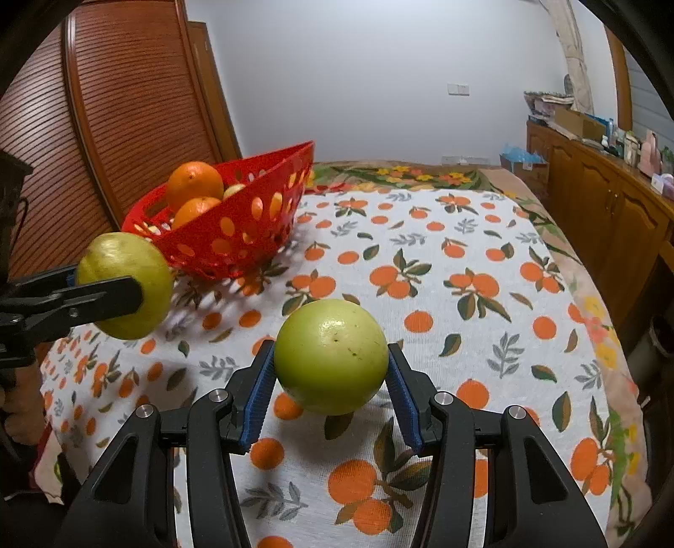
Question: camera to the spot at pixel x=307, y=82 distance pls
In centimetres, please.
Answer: ~164.6 cm

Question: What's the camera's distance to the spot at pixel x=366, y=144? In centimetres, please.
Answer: ~192.7 cm

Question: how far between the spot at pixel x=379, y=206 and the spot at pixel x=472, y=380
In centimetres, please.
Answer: ~24.8 cm

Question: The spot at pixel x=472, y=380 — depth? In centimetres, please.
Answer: ~13.2 cm

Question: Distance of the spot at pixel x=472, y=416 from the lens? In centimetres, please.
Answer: ~6.4 cm

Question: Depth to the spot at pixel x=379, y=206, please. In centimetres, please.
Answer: ~32.3 cm

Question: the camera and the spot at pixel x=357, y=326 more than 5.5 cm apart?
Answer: Yes

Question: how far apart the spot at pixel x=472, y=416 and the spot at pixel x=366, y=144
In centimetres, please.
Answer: ~220.9 cm

